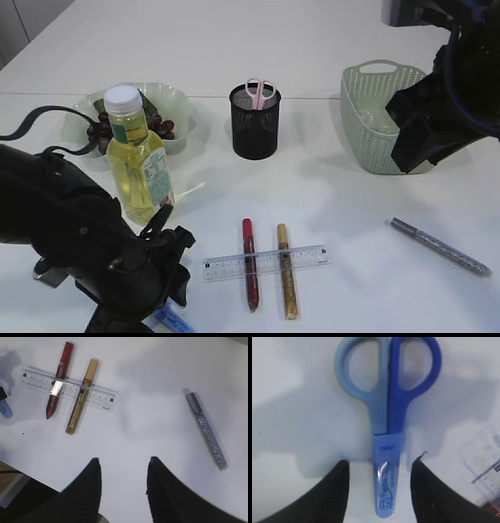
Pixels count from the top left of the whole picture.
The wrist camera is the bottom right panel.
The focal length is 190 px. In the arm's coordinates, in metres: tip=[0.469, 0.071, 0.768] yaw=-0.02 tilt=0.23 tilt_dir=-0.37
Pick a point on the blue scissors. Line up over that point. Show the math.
Blue scissors: pixel (387, 414)
Spot straight below the gripper: (379, 473)
Gap right in the picture ≈ 0.004 m
Gap up in the picture ≈ 0.040 m
Picture right, in the arm's axes = (cos(yaw), sin(yaw)) = (cos(-0.02), sin(-0.02)) = (1.000, -0.020)
Picture up, in the arm's axes = (-sin(yaw), cos(yaw)) = (0.020, 1.000)
Move = gap right * picture right + gap up * picture up = 0.004 * (1.000, -0.020) + 0.040 * (0.020, 1.000) = (0.005, 0.040) m
New position = tip + move = (0.469, 0.071) + (0.005, 0.040) = (0.474, 0.111) m
Length of the move = sqrt(0.005^2 + 0.040^2) = 0.040 m
Lined up before the move (within 0.02 m)? 0.040 >= 0.02, so no
